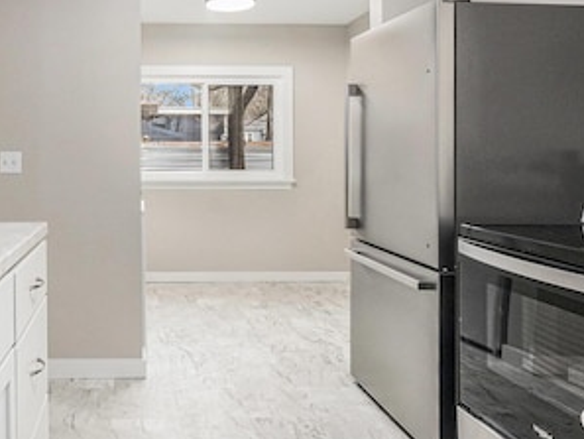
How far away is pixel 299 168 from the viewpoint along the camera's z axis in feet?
21.8

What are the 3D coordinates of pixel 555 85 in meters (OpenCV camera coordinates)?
(0.93, -0.48, 2.57)

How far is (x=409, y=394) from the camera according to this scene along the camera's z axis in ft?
9.44

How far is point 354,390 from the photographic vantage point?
352 centimetres

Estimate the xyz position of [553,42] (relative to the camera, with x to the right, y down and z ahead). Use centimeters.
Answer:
(93, -63, 257)

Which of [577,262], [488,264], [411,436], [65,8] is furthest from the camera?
[65,8]

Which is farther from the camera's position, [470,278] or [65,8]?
[65,8]

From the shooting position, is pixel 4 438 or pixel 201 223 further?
pixel 201 223

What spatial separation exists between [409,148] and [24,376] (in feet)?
5.26

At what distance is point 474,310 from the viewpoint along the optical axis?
7.72ft

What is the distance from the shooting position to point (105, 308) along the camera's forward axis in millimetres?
3696

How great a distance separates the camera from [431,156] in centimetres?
257

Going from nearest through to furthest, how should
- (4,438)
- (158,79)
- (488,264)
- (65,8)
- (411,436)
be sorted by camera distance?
(4,438), (488,264), (411,436), (65,8), (158,79)

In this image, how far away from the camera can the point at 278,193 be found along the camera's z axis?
262 inches

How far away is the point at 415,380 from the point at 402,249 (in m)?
0.50

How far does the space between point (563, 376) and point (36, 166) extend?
269 centimetres

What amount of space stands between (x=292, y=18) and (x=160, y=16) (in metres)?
1.14

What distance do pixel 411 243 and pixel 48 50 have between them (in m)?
2.07

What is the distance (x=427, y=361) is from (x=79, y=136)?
2.03m

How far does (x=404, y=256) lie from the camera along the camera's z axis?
9.45ft

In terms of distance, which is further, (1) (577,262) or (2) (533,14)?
(2) (533,14)

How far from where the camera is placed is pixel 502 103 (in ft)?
8.29

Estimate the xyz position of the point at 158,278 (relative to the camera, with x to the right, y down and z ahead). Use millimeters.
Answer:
(-1209, 526, 6607)
